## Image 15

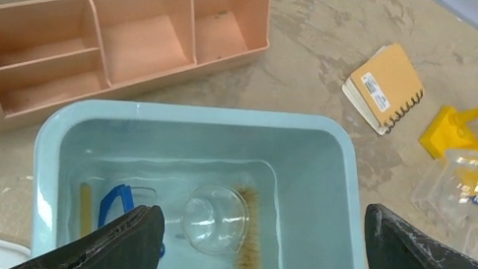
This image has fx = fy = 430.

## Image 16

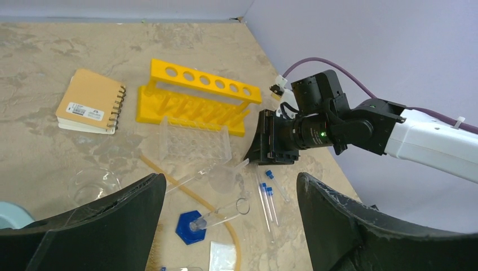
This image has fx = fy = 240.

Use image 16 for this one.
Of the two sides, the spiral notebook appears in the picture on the left.
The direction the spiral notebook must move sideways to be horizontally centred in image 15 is left.
